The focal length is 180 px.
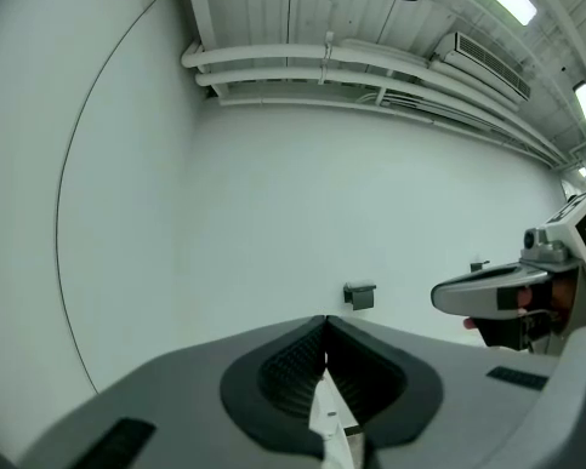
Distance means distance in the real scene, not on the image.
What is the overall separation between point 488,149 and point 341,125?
77.18 inches

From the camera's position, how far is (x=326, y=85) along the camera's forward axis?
1.460 m

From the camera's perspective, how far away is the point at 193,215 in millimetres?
1193

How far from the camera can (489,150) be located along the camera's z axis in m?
1.329

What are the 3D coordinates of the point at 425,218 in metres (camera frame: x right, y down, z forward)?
(0.999, -0.116, 1.165)

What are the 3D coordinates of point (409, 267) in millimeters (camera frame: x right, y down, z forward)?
(797, 237, 1098)

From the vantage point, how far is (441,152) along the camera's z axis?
1295 mm

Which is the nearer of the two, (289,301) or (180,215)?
(289,301)

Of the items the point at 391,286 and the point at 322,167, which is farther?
the point at 322,167

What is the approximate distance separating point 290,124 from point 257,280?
3.923 ft

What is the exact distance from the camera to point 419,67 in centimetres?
85.3

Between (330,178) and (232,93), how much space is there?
1236mm

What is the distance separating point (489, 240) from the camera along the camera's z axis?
1116 mm

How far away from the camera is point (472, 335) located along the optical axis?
0.965 meters

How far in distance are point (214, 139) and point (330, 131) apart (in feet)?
3.025

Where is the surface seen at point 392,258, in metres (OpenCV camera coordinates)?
(0.665, 0.171, 1.113)

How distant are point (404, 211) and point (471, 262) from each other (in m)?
0.780

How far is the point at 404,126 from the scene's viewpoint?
4.423 ft

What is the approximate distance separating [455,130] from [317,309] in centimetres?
221.1

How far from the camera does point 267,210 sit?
1190mm
